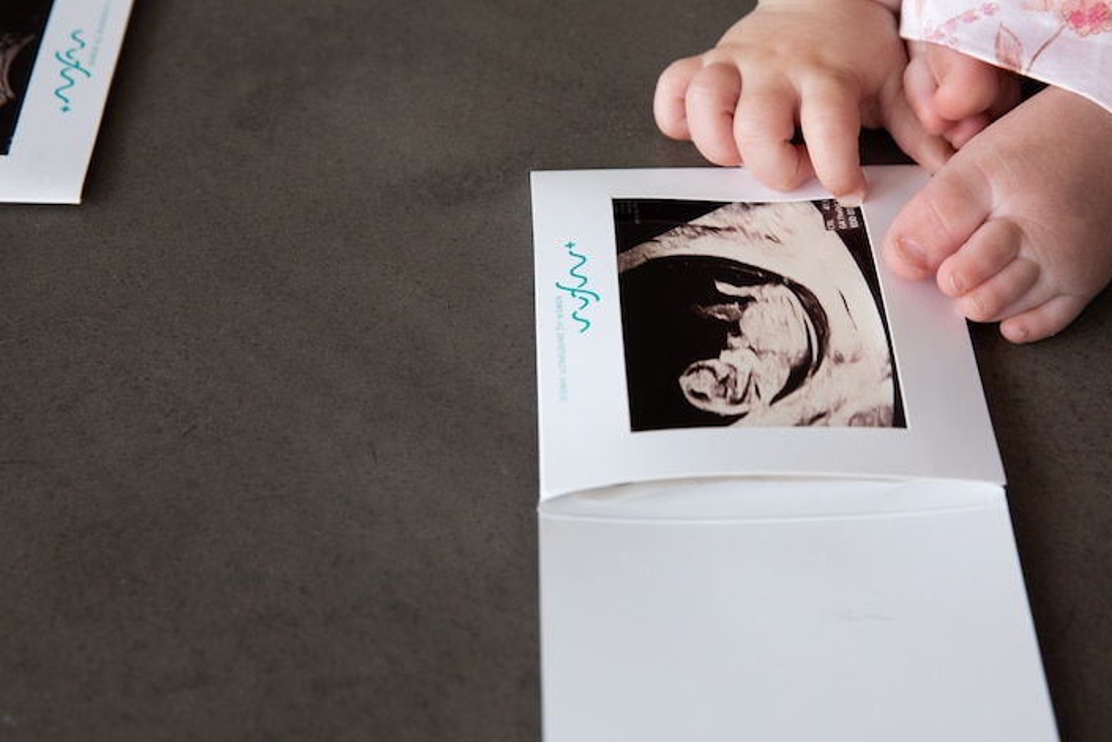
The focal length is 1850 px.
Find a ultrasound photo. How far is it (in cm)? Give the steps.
Position in the image: (753, 316)
Edge pixels: (620, 269), (895, 367)
Apparent size = √((895 − 620)² + (367 − 269)²) = 292 px
True size ≈ 8.8 cm
Distance = focal length × true size ÷ apparent size = 1850 × 8.8 ÷ 292 = 55.8 cm
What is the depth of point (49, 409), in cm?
54.0
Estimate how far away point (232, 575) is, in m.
0.51
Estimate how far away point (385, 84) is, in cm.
63.1
